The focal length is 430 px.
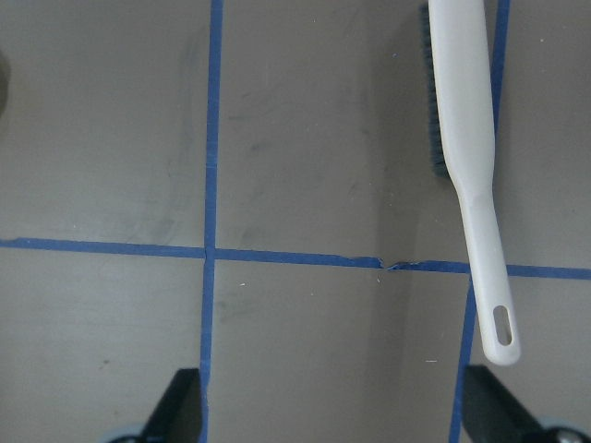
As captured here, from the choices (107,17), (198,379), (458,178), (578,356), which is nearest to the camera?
(198,379)

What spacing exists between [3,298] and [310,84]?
0.34 metres

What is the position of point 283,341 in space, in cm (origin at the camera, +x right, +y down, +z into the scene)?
(-1.6, 11.4, 39.3)

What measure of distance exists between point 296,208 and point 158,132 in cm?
13.6

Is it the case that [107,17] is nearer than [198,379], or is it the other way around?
[198,379]

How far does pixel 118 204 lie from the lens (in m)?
0.38

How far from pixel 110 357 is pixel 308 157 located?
0.859ft

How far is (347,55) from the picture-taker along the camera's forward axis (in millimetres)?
356

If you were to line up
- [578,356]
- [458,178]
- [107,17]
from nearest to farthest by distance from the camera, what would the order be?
[458,178], [107,17], [578,356]

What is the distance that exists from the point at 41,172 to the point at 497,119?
1.303 feet

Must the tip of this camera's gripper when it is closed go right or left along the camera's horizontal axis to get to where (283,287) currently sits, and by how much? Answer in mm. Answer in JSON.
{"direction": "left", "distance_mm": 26}

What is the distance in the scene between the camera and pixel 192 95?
0.36m

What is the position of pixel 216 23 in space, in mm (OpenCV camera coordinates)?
(-70, -162, 353)

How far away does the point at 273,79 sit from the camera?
36.0cm

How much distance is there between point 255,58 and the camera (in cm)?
35.7

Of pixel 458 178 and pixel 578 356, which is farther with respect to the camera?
pixel 578 356

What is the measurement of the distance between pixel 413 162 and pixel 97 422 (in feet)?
1.25

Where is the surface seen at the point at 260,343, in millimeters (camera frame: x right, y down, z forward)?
(-37, 115, 394)

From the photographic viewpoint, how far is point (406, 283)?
384 millimetres

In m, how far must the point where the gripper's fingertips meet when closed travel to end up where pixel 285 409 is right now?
0.27

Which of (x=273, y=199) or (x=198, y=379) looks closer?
(x=198, y=379)

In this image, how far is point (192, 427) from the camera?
0.440ft

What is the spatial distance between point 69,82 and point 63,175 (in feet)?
0.26

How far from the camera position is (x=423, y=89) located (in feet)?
1.18

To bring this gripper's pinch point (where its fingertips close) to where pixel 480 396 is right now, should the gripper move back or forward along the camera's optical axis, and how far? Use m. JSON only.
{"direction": "back", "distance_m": 0.029}

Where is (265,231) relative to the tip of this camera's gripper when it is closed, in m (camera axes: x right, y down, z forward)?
(-0.042, -0.049, 0.219)

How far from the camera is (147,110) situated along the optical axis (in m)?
0.36
